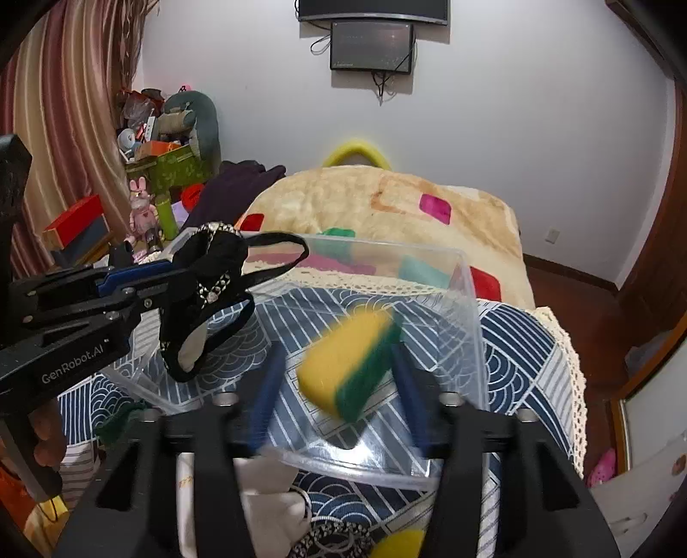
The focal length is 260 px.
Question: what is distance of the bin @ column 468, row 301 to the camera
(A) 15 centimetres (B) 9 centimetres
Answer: A

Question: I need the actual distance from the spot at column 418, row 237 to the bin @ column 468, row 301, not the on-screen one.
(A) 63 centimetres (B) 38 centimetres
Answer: B

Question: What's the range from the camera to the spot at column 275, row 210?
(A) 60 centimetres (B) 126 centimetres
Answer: A

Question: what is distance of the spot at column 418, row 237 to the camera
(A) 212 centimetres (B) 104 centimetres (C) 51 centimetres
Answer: C

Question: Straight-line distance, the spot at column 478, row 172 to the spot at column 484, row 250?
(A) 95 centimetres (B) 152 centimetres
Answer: A

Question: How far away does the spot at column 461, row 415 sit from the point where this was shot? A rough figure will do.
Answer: 7 centimetres

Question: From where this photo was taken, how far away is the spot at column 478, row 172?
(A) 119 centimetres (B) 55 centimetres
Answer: A

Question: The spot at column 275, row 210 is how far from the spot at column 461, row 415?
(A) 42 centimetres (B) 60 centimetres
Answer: B

